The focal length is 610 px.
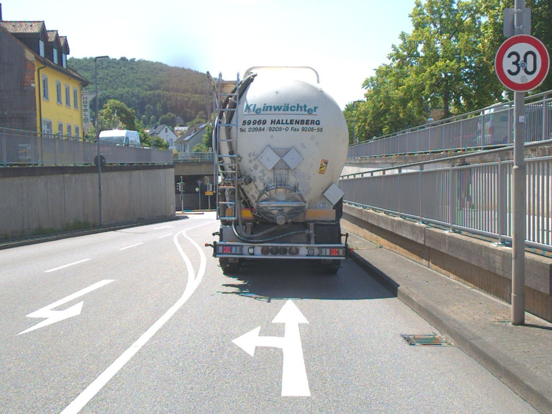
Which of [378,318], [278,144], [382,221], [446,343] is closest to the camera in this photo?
[446,343]

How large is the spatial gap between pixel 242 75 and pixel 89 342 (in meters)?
5.80

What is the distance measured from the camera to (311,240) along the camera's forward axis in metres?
11.0

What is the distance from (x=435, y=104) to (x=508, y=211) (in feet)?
90.6

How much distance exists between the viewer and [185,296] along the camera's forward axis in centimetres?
985

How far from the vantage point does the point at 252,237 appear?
10599 mm

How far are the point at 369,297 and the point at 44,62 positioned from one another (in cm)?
4128

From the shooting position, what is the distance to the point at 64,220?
27.2 metres

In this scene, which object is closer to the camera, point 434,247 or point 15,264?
point 434,247

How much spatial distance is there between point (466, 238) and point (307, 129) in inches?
124

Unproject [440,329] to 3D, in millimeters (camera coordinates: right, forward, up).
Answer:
(1987, 7327, -1404)

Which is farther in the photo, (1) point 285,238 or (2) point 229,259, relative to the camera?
(2) point 229,259

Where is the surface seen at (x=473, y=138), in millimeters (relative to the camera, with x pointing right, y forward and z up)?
(6861, 20947, 2251)

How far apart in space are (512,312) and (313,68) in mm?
5689

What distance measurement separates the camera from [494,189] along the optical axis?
29.0 ft

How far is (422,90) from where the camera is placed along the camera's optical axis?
34.7 metres

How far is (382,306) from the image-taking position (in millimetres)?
8972

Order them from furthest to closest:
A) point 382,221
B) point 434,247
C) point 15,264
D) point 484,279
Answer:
point 382,221
point 15,264
point 434,247
point 484,279

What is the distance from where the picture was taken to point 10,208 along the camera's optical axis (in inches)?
860

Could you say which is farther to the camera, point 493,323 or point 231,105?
point 231,105

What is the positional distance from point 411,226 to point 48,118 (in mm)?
40210

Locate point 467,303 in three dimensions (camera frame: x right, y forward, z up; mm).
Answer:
(2599, 8239, -1244)

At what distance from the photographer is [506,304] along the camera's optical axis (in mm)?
7391
